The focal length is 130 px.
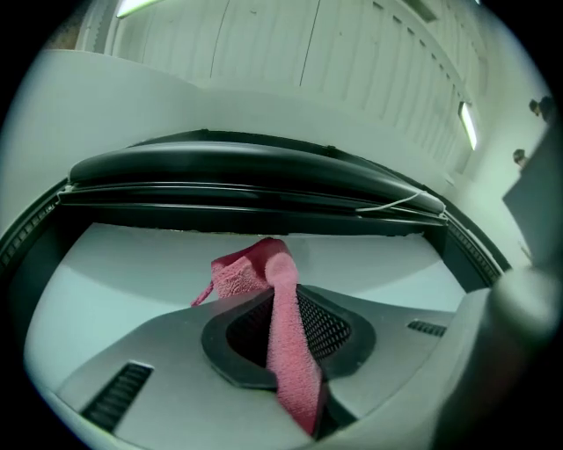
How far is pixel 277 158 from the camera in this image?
11.1 cm

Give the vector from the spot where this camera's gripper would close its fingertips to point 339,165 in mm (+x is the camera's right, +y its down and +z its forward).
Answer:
(51, -114, 18)

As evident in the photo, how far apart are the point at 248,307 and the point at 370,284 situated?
16.2cm

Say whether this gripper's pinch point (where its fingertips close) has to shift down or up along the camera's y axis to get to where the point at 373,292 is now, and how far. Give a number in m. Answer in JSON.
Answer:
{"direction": "down", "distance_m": 0.036}

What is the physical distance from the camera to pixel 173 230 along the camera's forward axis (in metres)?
0.150

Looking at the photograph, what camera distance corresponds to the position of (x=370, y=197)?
14.6cm

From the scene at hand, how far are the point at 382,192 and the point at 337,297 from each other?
14.5 centimetres

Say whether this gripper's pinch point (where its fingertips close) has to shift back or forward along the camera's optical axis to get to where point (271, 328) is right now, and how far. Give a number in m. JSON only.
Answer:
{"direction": "back", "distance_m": 0.024}

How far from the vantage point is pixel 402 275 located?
16.8 centimetres

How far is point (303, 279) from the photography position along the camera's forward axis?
141mm

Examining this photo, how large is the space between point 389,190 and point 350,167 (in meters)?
0.070

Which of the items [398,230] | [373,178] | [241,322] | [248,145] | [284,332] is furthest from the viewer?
[398,230]

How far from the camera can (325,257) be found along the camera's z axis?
0.567ft

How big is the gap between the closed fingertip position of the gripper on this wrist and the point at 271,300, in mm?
24

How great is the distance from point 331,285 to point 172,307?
0.542ft

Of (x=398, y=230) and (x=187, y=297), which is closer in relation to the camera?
(x=187, y=297)

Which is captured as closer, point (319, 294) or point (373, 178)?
point (319, 294)

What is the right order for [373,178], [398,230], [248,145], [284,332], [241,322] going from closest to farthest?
[241,322], [284,332], [248,145], [373,178], [398,230]

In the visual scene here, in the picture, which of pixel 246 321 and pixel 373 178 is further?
pixel 373 178

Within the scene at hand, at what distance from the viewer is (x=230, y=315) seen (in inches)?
2.37

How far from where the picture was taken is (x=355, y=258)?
0.180 m

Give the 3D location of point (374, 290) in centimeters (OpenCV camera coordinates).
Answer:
(12.0, 8.9, 14.2)

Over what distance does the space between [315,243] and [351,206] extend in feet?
0.257

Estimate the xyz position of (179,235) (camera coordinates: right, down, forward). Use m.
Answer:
(-0.135, 0.016, 0.149)

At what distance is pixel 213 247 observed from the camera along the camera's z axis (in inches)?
5.87

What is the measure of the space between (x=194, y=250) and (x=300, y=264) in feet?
0.421

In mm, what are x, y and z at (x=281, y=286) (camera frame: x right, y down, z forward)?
(-1, 51, 101)
